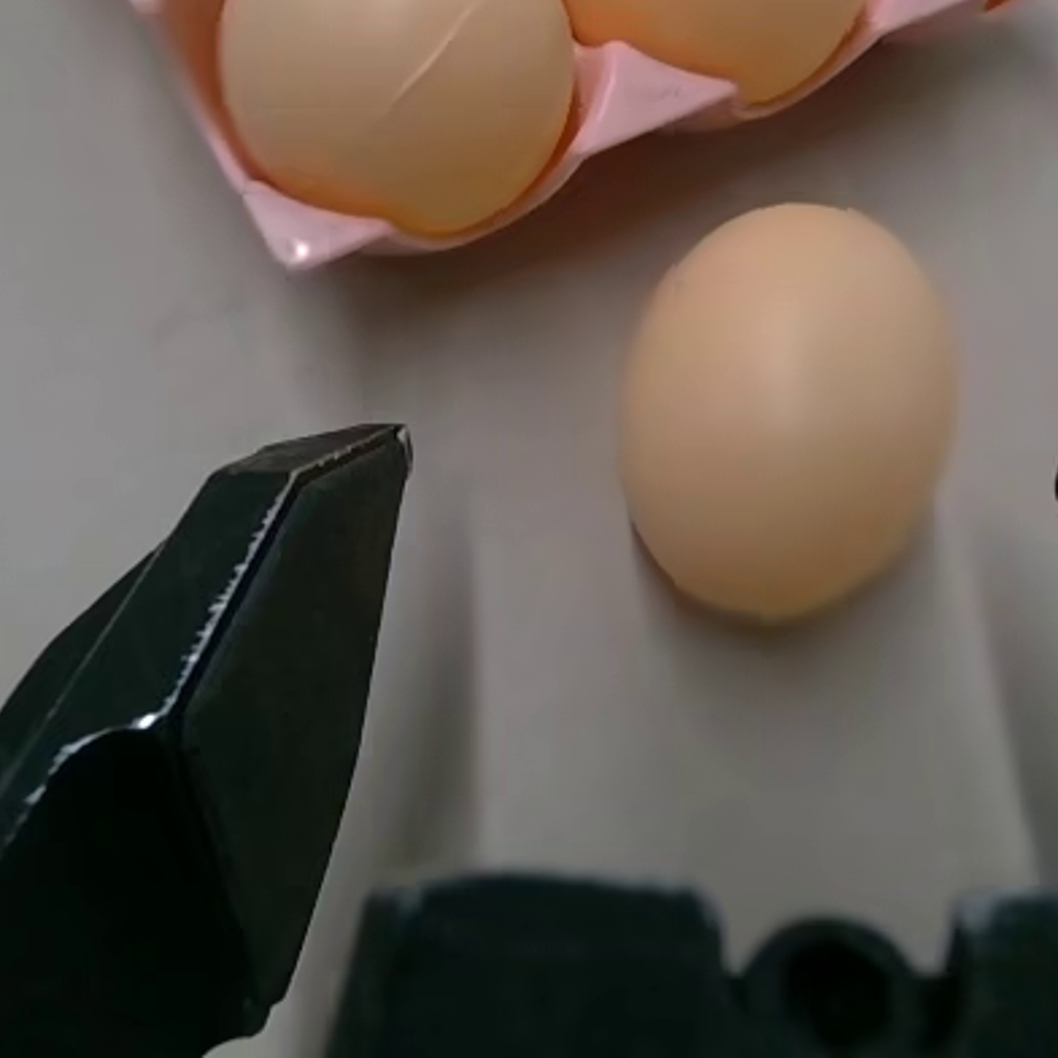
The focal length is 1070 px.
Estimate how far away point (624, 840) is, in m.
0.110
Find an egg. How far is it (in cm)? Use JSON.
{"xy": [792, 363], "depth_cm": 10.6}
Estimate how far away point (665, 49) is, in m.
0.128
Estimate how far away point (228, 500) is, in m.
0.072
